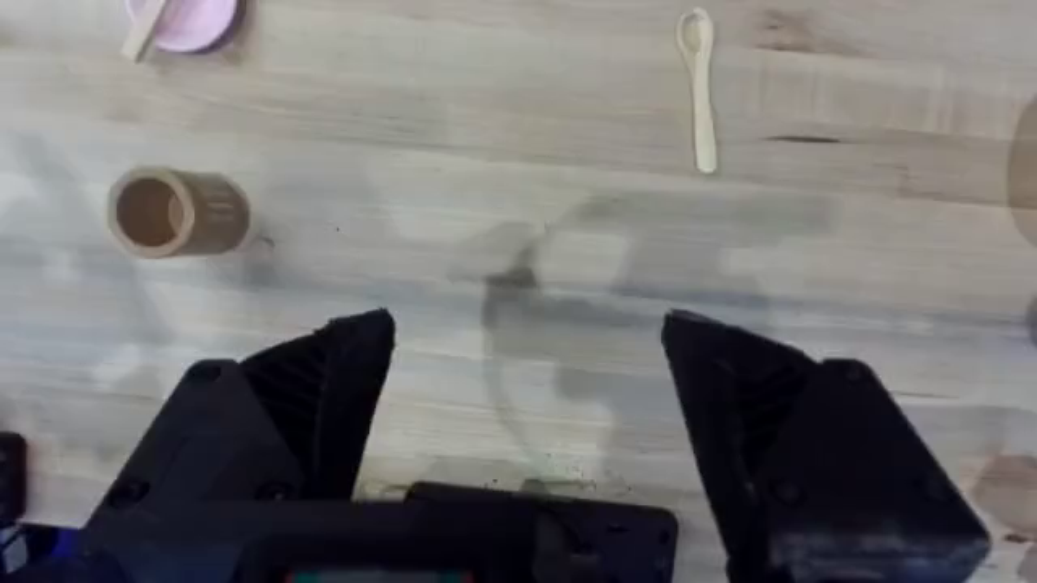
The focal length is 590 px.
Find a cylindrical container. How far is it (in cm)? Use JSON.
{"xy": [179, 211], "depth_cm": 41.2}
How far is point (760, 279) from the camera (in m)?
0.421
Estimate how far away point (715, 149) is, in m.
0.413
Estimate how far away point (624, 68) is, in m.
0.410
